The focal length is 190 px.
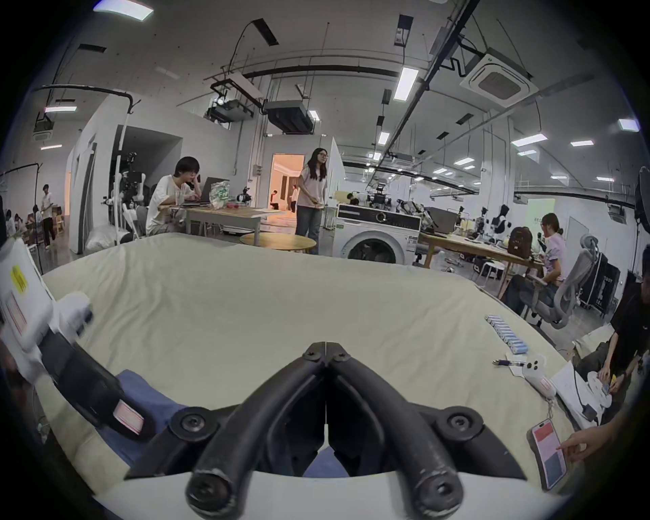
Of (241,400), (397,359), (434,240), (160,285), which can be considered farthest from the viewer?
(434,240)

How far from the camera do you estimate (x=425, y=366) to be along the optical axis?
30.3 cm

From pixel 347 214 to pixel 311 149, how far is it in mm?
5438

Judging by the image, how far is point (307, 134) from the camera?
5.439 meters

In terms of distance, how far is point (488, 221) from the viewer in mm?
3616

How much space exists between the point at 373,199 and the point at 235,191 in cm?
481.1

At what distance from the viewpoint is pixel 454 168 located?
6.481 meters

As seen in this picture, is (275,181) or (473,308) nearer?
(473,308)

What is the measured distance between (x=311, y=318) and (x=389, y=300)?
0.263 meters

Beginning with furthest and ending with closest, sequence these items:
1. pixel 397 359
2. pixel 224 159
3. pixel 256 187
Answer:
1. pixel 256 187
2. pixel 224 159
3. pixel 397 359

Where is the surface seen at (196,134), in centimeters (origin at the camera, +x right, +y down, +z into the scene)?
(-339.0, -330.9, 359.7)

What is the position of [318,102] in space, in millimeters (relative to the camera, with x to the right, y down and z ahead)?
(-255, -6149, 5834)

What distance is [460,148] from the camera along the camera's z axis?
5.621m

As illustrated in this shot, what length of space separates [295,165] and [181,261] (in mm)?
6338

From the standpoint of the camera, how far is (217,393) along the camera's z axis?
0.206 m

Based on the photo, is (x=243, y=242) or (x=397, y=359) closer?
(x=397, y=359)

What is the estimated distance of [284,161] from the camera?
6.056 m

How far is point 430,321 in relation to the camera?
46.2cm

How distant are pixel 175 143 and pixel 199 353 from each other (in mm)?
5584

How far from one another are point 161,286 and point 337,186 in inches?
302.33

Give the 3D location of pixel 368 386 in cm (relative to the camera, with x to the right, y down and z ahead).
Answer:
(1.7, 5.1, 6.6)

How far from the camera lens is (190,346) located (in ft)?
0.903

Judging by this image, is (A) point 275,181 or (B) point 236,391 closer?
(B) point 236,391
